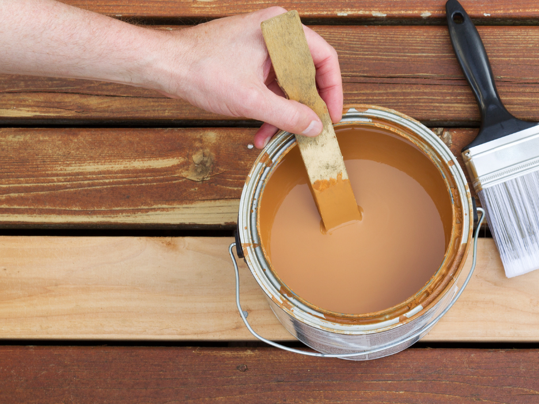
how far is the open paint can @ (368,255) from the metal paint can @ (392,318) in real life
6.4 cm
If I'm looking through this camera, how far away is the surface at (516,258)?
52.6 cm
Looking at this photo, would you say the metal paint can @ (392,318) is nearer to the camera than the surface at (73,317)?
yes
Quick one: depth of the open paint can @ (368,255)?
47.0 cm
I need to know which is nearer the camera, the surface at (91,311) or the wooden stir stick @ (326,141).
the wooden stir stick @ (326,141)
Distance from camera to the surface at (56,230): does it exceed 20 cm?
yes
